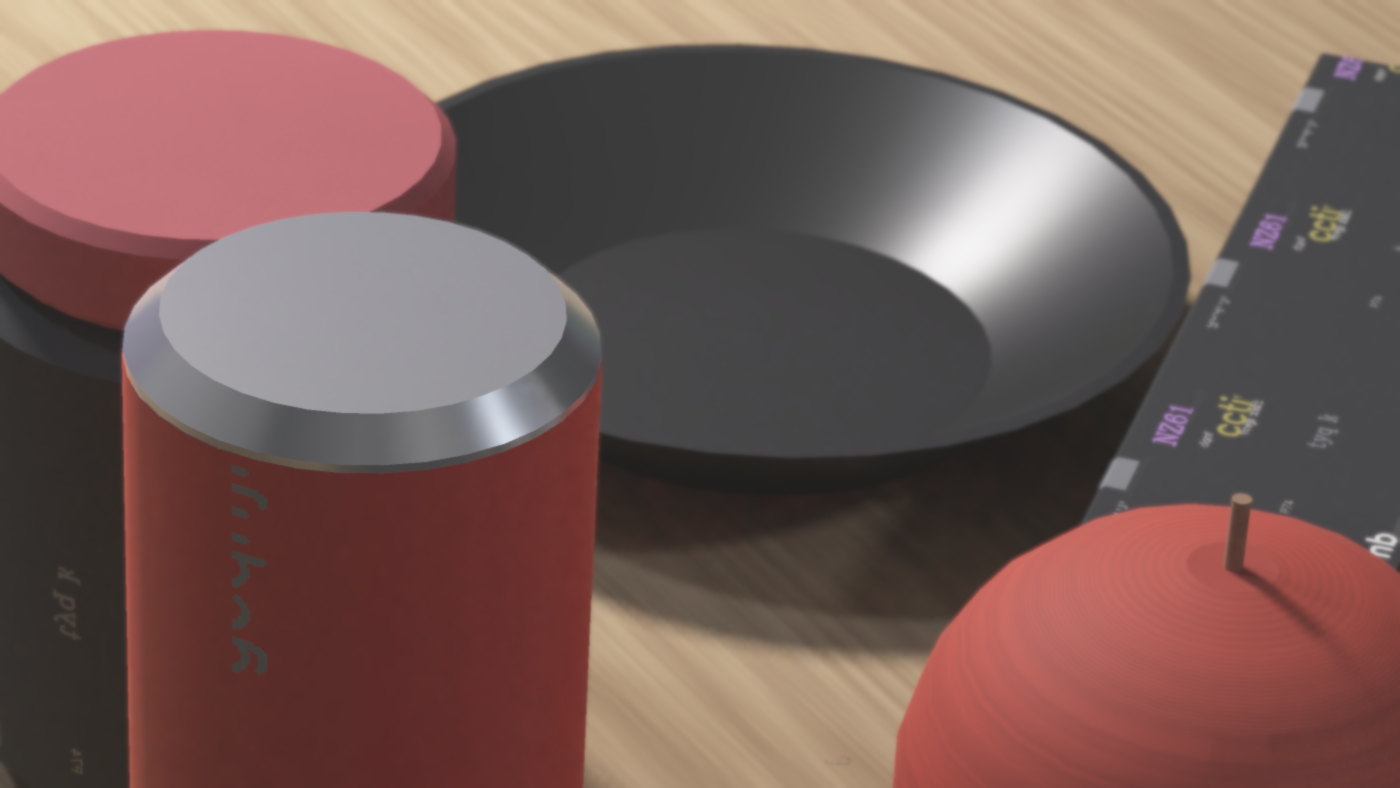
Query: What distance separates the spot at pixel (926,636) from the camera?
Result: about 696 millimetres
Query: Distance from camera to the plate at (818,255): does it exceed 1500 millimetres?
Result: no
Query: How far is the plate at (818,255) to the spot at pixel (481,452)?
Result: about 307 millimetres
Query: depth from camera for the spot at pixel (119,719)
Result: about 627 millimetres
